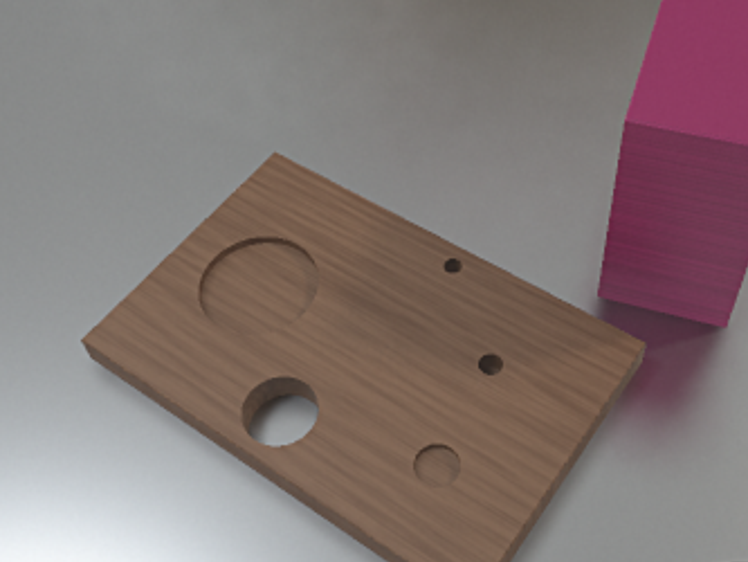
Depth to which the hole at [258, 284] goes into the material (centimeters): 0.4
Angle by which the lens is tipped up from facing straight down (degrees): 36
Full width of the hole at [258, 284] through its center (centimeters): 4.5
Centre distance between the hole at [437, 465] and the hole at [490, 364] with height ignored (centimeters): 4.1
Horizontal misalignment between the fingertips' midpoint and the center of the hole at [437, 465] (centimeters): 10.6
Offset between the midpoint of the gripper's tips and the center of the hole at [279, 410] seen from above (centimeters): 13.7
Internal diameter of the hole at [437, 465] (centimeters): 1.5
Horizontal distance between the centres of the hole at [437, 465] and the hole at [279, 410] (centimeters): 5.7
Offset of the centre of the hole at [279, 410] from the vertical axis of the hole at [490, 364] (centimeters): 7.3
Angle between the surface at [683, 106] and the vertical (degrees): 90
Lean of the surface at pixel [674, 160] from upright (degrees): 0
